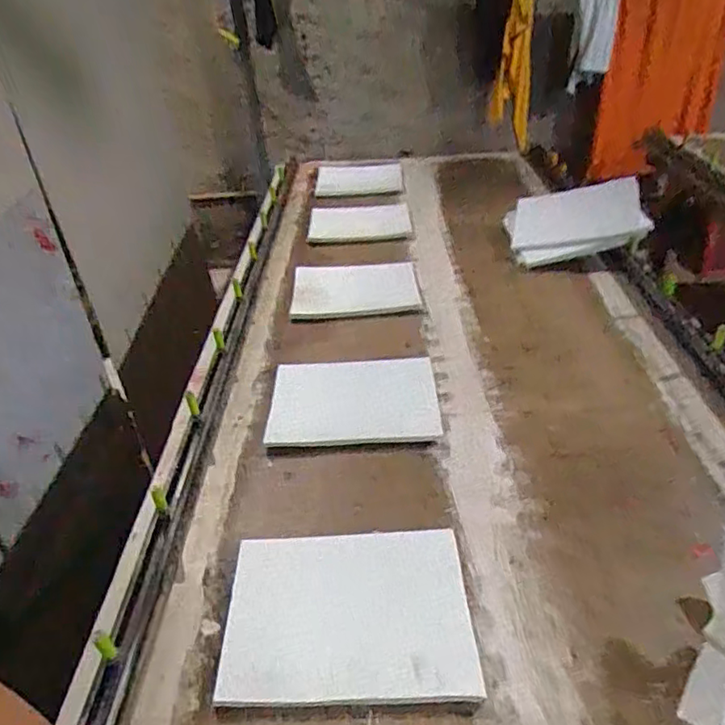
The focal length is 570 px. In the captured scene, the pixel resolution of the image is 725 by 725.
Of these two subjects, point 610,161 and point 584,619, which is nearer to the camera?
point 584,619

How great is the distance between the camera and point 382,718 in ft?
1.836

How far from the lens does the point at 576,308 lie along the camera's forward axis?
3.591ft

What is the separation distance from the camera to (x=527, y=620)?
627 millimetres

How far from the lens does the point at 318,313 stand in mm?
1121

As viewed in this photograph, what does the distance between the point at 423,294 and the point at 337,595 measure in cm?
65.9

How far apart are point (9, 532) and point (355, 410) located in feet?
1.924

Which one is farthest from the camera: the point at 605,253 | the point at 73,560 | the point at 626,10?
the point at 626,10

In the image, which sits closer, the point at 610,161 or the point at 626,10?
the point at 626,10

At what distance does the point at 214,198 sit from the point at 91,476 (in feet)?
5.033

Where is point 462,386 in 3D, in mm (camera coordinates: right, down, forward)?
(165, 39, 949)

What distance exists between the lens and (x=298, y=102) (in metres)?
2.250

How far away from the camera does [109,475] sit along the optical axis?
3.684ft

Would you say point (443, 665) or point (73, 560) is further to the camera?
point (73, 560)

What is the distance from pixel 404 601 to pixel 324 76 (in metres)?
1.921

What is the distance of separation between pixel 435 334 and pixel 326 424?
308mm

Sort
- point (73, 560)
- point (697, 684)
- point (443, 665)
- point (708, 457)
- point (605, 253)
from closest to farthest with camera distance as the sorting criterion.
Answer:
1. point (697, 684)
2. point (443, 665)
3. point (708, 457)
4. point (73, 560)
5. point (605, 253)

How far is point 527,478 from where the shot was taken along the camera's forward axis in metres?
0.784

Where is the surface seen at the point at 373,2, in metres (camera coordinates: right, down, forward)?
(0.032, -1.064, 1.689)

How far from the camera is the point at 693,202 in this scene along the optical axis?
2.075 metres

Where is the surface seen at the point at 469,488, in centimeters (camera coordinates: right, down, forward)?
(14.5, 17.1, 77.8)

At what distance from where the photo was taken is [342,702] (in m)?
0.569

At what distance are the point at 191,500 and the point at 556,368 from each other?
616 millimetres
